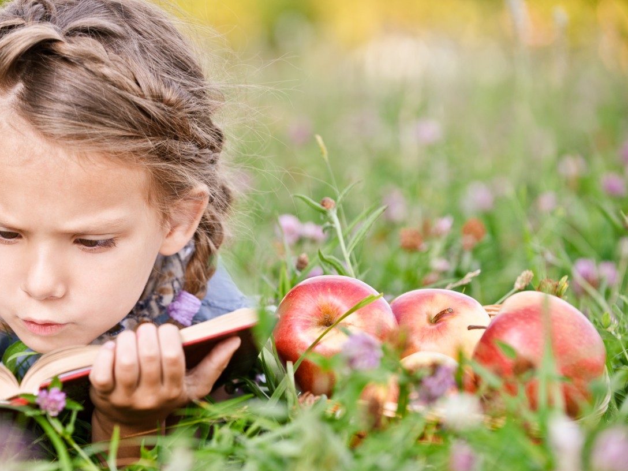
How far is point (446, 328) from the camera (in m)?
1.13
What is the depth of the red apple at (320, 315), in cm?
113.3
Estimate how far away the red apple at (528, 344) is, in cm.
106.0
